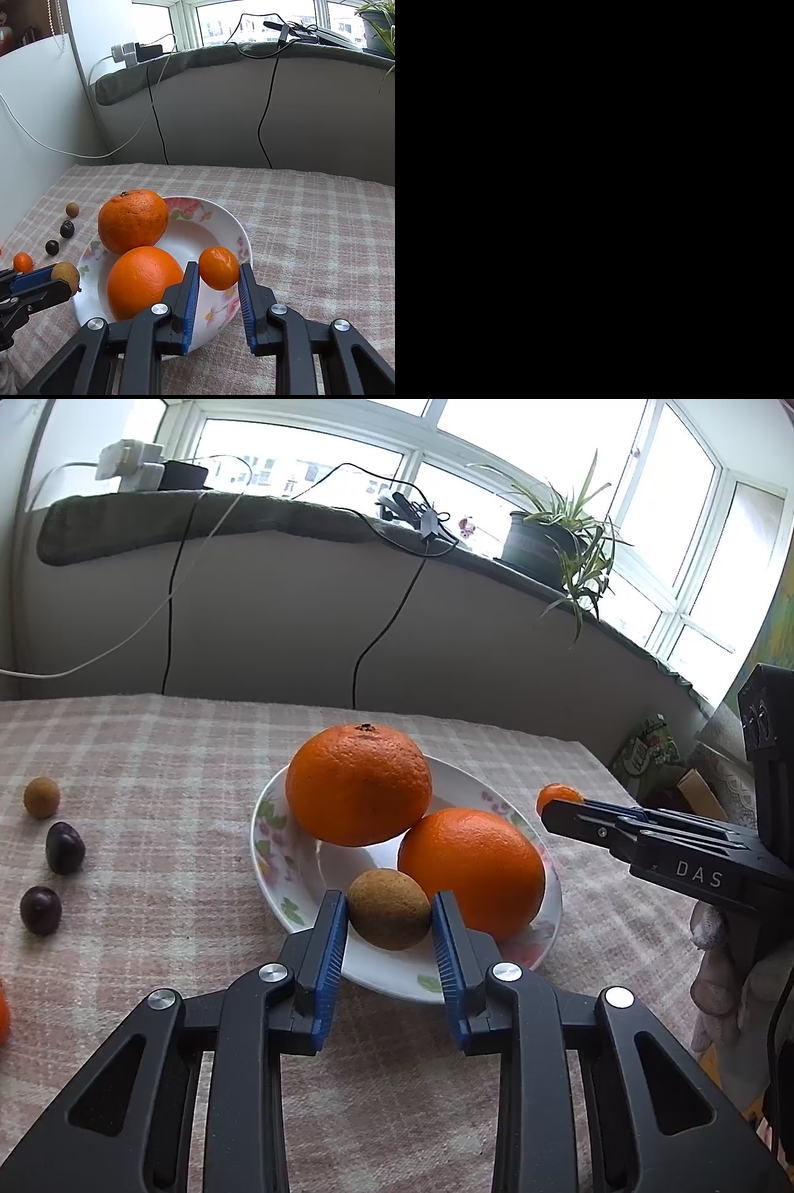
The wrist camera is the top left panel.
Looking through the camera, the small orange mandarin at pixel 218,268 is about eleven centimetres away.
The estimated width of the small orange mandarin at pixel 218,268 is two centimetres.
